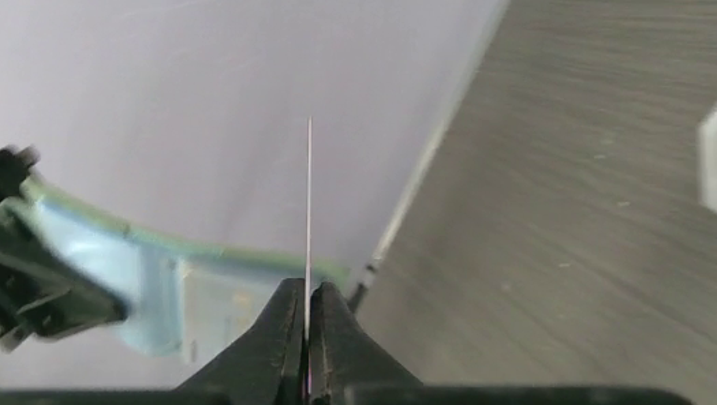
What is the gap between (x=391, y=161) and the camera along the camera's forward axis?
85.2 cm

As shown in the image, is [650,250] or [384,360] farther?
[650,250]

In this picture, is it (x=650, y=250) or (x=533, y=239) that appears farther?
(x=533, y=239)

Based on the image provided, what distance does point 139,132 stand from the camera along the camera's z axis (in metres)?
0.70

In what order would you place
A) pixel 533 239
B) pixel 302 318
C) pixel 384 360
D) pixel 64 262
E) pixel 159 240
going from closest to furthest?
1. pixel 384 360
2. pixel 302 318
3. pixel 159 240
4. pixel 64 262
5. pixel 533 239

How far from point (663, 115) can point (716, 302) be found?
161 mm

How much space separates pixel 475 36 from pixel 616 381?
52.6cm

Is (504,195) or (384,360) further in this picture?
(504,195)

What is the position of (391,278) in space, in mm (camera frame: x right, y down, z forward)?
(40, 97, 753)

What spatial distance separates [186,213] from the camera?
2.496ft

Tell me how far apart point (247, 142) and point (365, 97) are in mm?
170

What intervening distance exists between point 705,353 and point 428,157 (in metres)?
0.42

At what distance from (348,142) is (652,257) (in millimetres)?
443

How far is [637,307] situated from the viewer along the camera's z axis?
1.511 feet

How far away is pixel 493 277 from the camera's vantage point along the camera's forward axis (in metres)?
0.60

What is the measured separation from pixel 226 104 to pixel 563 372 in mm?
487

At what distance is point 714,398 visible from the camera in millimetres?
394

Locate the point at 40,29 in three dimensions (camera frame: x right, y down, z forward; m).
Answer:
(-0.347, -0.189, 0.624)

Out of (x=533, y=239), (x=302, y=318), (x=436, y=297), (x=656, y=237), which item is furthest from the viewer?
(x=436, y=297)

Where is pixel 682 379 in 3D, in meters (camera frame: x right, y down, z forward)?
(0.222, 0.122, 0.415)

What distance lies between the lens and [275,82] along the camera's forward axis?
746mm

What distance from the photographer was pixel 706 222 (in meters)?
0.44

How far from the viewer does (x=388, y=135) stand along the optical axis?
83.7 cm
